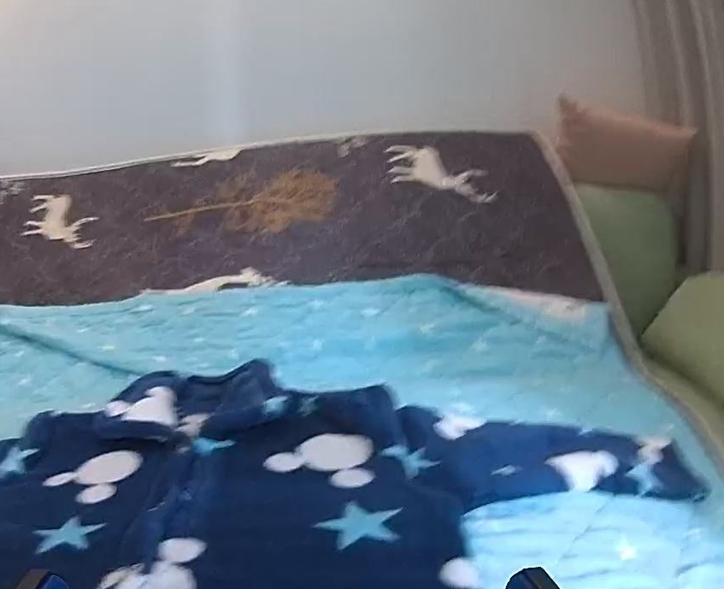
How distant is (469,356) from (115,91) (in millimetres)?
1207

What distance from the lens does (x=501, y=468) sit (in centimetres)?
43.0

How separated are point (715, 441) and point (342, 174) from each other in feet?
3.177

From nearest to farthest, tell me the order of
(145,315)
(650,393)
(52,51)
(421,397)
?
(421,397) → (650,393) → (145,315) → (52,51)

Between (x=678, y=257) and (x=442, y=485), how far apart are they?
1.279 meters

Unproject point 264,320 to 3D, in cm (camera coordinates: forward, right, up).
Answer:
(91.4, -16.9, -4.3)

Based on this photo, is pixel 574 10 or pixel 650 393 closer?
pixel 650 393

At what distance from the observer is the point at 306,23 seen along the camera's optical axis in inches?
53.43

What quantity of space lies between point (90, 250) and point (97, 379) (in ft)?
1.529

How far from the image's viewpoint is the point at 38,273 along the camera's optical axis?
3.619ft

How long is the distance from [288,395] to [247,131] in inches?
42.73

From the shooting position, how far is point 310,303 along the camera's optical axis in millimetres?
957

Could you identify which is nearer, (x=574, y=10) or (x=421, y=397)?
(x=421, y=397)

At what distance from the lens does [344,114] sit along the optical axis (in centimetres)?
139.8

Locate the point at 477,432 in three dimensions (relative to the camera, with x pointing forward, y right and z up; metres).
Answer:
(0.484, 0.112, -0.127)

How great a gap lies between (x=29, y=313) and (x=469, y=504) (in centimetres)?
100.1

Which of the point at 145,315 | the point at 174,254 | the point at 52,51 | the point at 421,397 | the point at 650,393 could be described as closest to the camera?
the point at 421,397

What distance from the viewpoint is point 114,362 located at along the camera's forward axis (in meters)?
0.824

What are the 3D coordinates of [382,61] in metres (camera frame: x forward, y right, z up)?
(1.383, 0.074, 0.660)

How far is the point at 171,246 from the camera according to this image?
1134 millimetres

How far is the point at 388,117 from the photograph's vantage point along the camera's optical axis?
140.4 cm

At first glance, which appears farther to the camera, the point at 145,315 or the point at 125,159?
the point at 125,159

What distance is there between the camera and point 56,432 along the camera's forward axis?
44.6 centimetres
